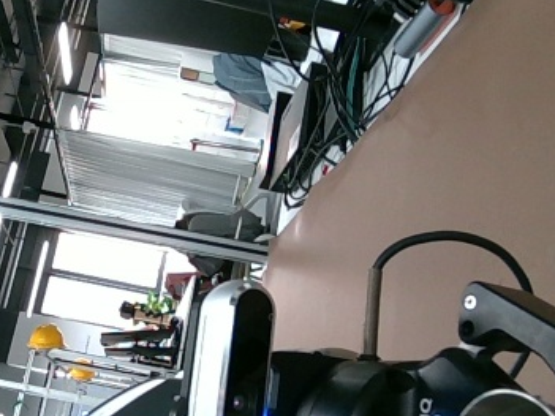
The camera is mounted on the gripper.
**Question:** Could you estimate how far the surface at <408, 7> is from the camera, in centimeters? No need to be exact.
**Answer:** 77 centimeters.

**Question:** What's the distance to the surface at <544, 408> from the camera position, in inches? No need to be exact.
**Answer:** 9 inches.

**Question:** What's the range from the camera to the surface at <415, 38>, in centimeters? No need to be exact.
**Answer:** 78 centimeters.

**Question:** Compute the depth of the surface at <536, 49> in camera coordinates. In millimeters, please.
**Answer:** 516 millimeters.

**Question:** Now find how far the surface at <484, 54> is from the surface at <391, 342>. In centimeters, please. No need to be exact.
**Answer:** 29 centimeters.

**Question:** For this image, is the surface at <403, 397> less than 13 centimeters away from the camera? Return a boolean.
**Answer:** False

